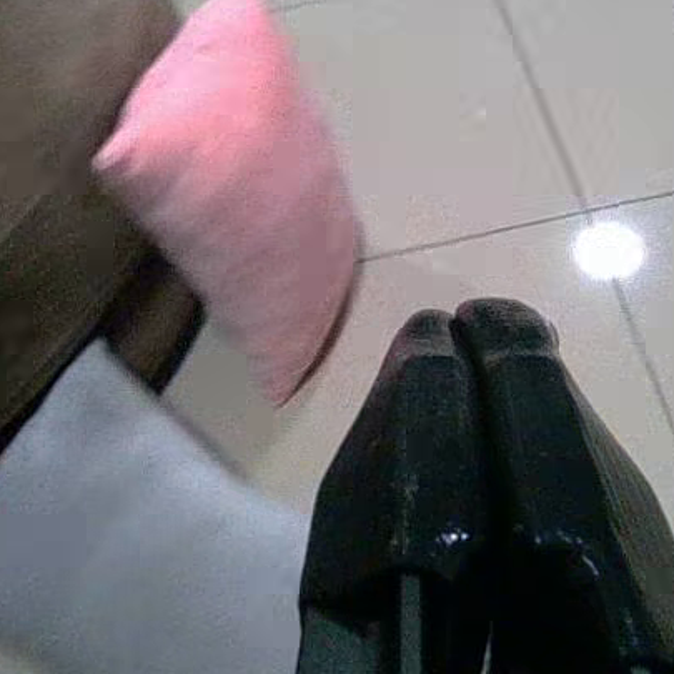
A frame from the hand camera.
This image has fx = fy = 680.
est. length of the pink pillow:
31.5 centimetres
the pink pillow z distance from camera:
56.0 centimetres
